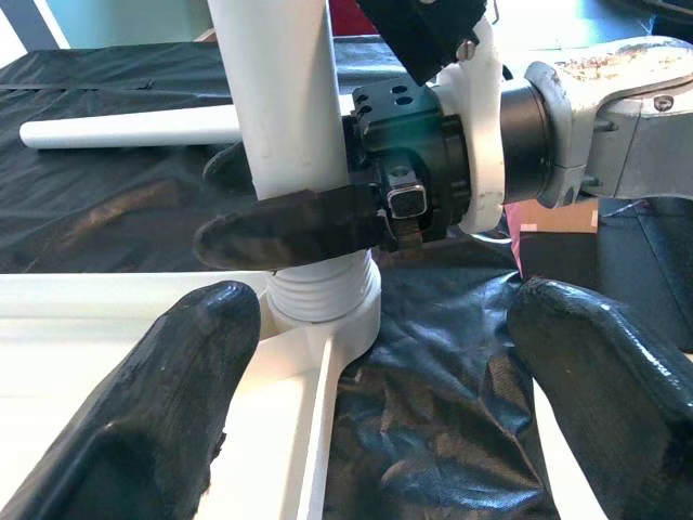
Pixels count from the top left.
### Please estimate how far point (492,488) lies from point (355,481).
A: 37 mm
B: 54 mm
B

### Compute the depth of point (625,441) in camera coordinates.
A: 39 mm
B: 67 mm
B

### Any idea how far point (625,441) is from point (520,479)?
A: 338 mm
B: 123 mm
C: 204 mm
B

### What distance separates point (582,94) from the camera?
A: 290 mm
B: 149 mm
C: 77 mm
B

